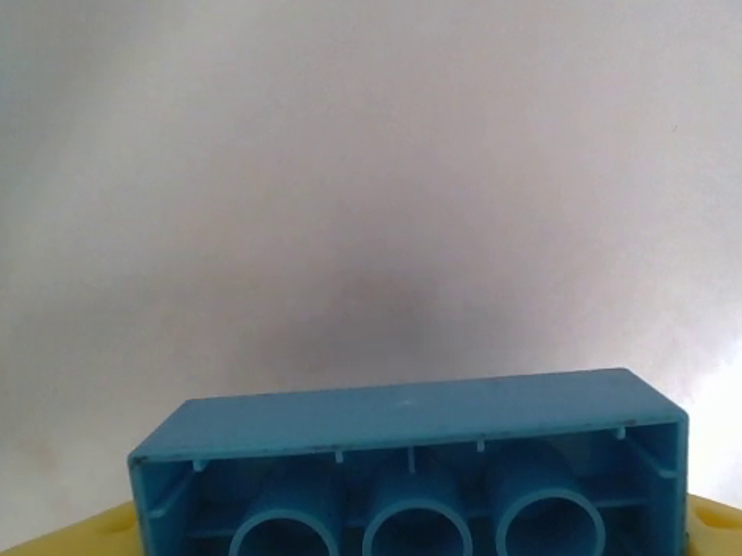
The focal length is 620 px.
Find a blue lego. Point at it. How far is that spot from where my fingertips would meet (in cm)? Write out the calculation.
Where the fingertips would meet: pixel (424, 529), depth ≈ 9.4 cm
Blue lego: pixel (452, 526), depth ≈ 7.5 cm
Ahead = object depth − fingertip depth = 7.5 − 9.4 = -1.9 cm
Right of the fingertips ≈ 0.3 cm
Down from the fingertips ≈ -0.7 cm
Straight-line distance = √(ahead² + right² + down²) = √((-1.9)² + 0.3² + (-0.7)²) = 2.0 cm
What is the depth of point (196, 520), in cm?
7.7
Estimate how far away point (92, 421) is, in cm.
12.3
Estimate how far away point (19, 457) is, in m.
0.123
